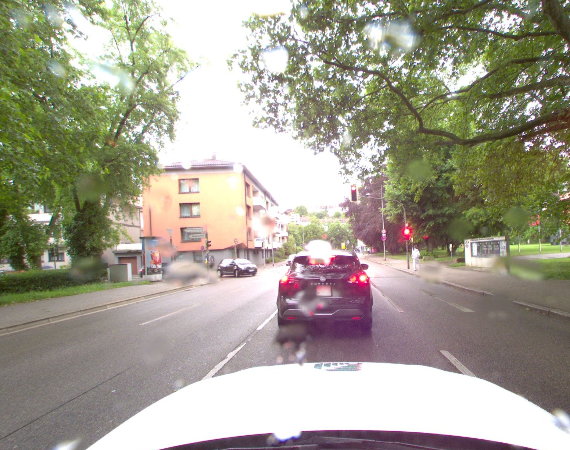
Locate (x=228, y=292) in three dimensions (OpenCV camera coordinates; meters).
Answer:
(-2.31, 2.90, 13.00)

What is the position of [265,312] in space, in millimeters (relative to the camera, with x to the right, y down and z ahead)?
(-452, 2216, 7542)

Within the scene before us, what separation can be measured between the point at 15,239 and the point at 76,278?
4.95m

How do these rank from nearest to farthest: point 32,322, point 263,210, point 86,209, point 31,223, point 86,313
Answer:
point 32,322
point 86,313
point 86,209
point 31,223
point 263,210

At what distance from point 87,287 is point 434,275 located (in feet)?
61.5

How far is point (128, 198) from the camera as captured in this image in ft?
58.9

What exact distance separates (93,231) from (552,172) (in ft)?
96.6

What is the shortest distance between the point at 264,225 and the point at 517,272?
33838 millimetres

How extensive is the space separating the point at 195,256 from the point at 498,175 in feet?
104

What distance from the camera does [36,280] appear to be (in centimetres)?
1644

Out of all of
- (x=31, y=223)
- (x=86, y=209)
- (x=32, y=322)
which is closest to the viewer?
(x=32, y=322)

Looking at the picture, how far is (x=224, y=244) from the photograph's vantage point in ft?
116

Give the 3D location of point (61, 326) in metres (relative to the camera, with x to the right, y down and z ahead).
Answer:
(-5.58, 2.62, 8.42)

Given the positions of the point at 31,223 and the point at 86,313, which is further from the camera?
the point at 31,223

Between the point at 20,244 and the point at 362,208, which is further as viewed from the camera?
the point at 362,208

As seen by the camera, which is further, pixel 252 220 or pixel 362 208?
pixel 362 208

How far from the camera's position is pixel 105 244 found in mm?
20839

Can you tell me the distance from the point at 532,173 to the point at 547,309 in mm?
14694

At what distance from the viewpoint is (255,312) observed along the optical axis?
7848 mm

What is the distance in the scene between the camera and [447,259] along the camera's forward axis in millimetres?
26943

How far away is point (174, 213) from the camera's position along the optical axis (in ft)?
120

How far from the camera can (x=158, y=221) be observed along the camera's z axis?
36.6m

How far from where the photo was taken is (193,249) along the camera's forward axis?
35858mm
